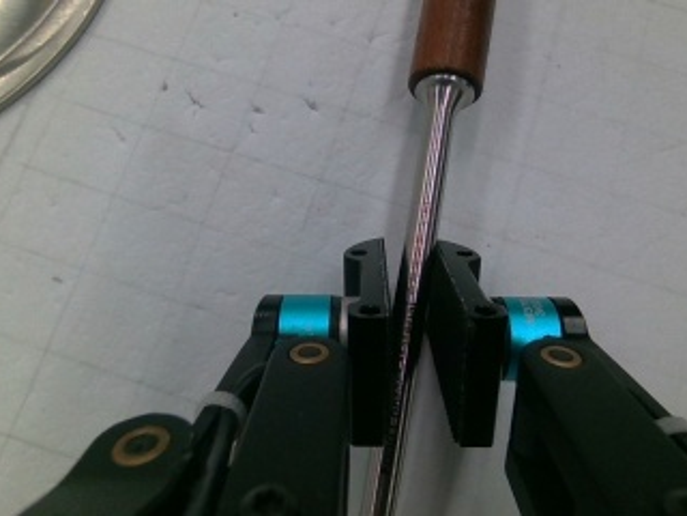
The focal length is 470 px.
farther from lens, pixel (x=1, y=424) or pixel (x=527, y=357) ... Pixel (x=1, y=424).
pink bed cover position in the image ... Not in the image.
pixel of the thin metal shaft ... (x=428, y=194)
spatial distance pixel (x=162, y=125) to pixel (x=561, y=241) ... 4 in.
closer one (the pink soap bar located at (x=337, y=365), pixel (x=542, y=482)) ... Can't see any pink soap bar.
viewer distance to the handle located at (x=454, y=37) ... 4 in.
